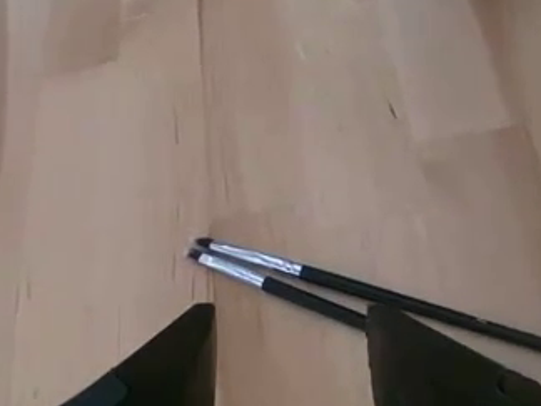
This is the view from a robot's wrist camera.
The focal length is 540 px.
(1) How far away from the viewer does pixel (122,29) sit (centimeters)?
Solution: 30.3 centimeters
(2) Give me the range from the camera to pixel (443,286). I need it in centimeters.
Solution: 20.9 centimeters
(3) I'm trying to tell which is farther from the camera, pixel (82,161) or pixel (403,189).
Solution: pixel (82,161)
